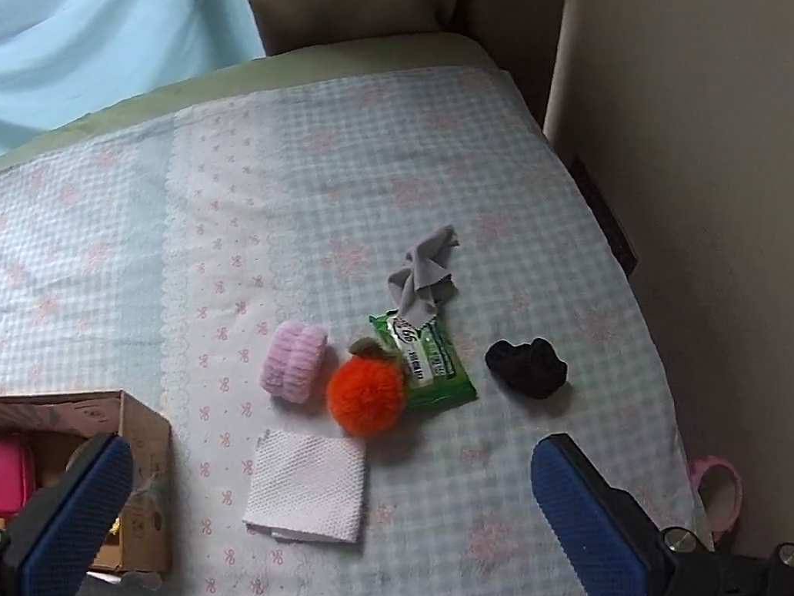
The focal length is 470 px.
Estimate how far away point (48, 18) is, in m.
0.78
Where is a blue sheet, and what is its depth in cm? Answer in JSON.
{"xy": [21, 9], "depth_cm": 73.9}
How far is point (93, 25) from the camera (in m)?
0.84
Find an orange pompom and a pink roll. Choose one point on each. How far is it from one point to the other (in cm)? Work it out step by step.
Orange pompom: at (365, 394), depth ≈ 40.7 cm
Pink roll: at (294, 357), depth ≈ 45.6 cm
Gap in the image plane ≈ 7.0 cm
Depth gap = 45.6 − 40.7 = 4.9 cm
Distance = √(gap in the image plane² + depth gap²) = √(7.0² + 4.9²) = 8.5 cm
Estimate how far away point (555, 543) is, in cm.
36.2
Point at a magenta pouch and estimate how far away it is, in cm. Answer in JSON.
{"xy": [3, 475], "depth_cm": 43.4}
